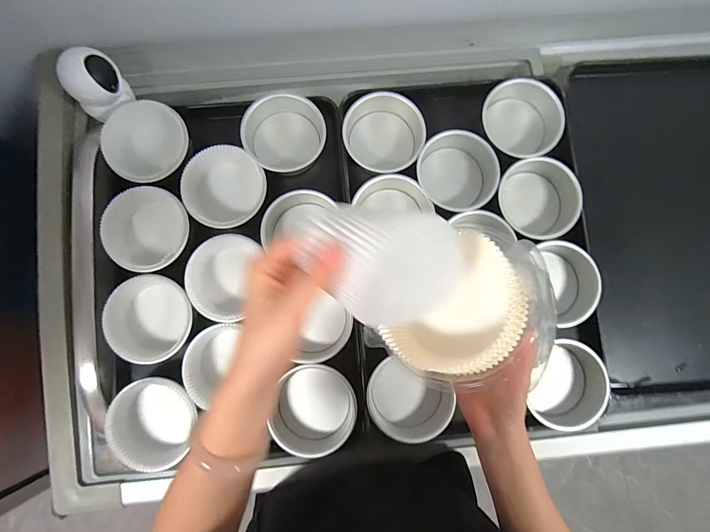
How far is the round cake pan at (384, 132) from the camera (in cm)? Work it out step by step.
Edge pixels: (342, 132), (426, 132)
Real size ≈ 14.8 cm
Size in the image = 426 - 342 = 84 px
Focal length ≈ 360 px
Depth = focal length × real size / size in the image = 360 × 14.8 / 84 = 63.4 cm
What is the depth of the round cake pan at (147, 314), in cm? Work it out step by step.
Edge pixels: (101, 319), (192, 319)
Real size ≈ 15.3 cm
Size in the image = 192 - 101 = 91 px
Depth = focal length × real size / size in the image = 360 × 15.3 / 91 = 60.5 cm
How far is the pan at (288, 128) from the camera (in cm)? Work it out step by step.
Edge pixels: (240, 133), (326, 133)
Real size ≈ 15.2 cm
Size in the image = 326 - 240 = 86 px
Depth = focal length × real size / size in the image = 360 × 15.2 / 86 = 63.6 cm
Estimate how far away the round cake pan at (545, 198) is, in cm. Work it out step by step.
Edge pixels: (497, 197), (582, 197)
Real size ≈ 14.8 cm
Size in the image = 582 - 497 = 85 px
Depth = focal length × real size / size in the image = 360 × 14.8 / 85 = 62.7 cm
